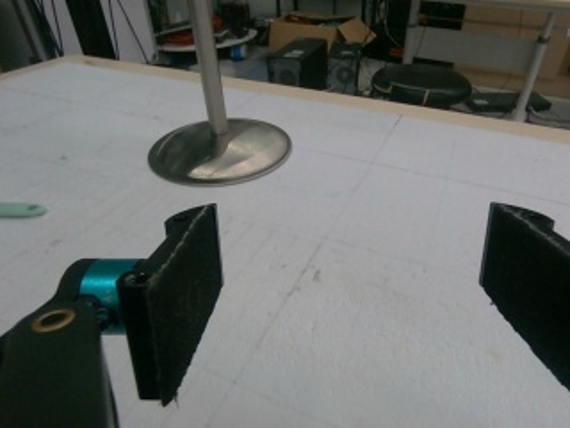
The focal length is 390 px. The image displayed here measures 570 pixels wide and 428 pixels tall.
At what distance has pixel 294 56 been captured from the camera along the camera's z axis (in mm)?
1747

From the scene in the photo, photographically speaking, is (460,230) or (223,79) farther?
(223,79)

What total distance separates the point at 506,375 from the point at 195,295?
0.19 metres

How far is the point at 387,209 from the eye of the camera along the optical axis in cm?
32.1

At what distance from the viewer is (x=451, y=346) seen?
8.46 inches

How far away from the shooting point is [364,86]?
2267 millimetres

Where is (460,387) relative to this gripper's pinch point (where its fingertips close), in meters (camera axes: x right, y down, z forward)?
(0.075, 0.085, 0.085)

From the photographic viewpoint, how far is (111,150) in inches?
16.66

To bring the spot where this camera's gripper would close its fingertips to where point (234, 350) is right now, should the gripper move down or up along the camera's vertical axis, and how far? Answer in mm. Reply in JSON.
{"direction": "down", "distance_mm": 71}

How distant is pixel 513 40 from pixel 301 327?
199.2cm

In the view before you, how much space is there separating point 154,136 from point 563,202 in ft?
1.37

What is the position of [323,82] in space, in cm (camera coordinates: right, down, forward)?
(19.4, -65.6, 192.6)

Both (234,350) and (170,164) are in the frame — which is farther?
(170,164)

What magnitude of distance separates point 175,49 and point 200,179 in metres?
2.77

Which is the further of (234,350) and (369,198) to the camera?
(369,198)

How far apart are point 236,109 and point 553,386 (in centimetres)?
43.5

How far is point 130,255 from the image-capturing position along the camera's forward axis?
0.29 metres

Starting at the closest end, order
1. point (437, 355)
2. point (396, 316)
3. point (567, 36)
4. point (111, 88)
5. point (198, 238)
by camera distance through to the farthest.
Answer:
point (198, 238)
point (437, 355)
point (396, 316)
point (111, 88)
point (567, 36)

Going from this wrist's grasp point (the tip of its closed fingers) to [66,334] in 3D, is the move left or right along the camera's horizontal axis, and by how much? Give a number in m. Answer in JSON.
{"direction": "left", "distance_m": 0.050}

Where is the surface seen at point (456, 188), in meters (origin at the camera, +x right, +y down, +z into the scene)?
(0.157, -0.024, 0.343)

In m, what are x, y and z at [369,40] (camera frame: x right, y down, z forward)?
(0.605, -1.238, 2.708)

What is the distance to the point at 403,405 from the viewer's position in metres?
0.19

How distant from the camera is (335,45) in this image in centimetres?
194.6

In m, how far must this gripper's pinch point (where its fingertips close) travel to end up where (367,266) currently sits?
0.17

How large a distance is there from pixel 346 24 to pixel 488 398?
281.5 centimetres

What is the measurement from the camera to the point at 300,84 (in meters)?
1.79

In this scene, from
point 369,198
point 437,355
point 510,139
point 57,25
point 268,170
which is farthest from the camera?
point 57,25
